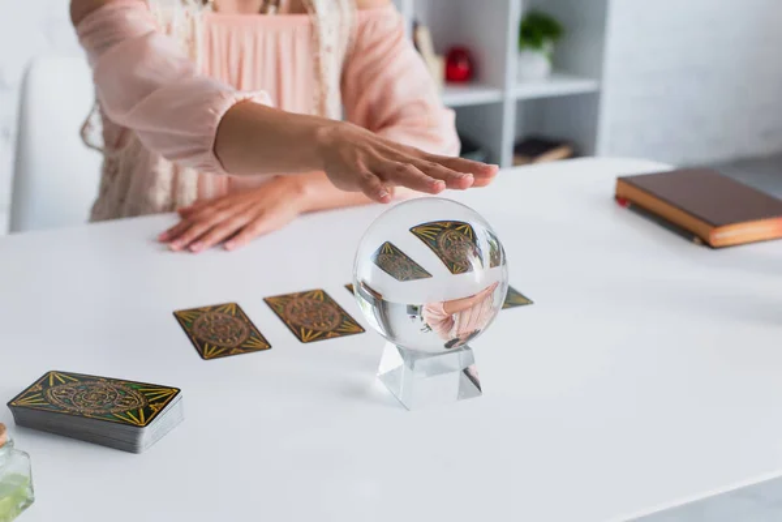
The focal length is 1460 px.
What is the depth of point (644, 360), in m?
1.047
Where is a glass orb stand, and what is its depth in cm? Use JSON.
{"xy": [429, 376], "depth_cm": 99.1}
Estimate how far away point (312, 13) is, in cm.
147.5
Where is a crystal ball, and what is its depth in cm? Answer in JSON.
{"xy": [430, 274], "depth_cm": 96.4}
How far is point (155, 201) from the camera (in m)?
1.481
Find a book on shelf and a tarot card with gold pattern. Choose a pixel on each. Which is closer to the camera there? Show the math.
Book on shelf: pixel (541, 150), depth: about 274.1 cm
Tarot card with gold pattern: pixel (99, 410), depth: about 94.1 cm
Comparison: 94.1 < 274.1
Closer to the camera: tarot card with gold pattern
